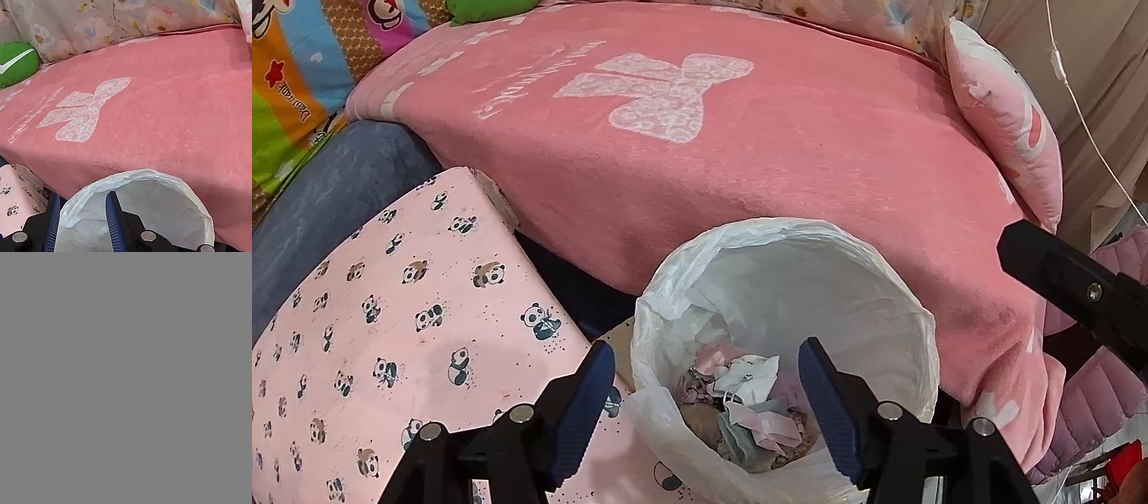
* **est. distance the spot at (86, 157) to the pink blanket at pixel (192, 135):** 20.8 cm
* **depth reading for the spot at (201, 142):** 31.7 cm
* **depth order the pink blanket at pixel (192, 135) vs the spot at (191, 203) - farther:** the pink blanket at pixel (192, 135)
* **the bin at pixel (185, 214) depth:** 29.7 cm
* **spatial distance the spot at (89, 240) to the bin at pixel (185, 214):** 19.0 cm
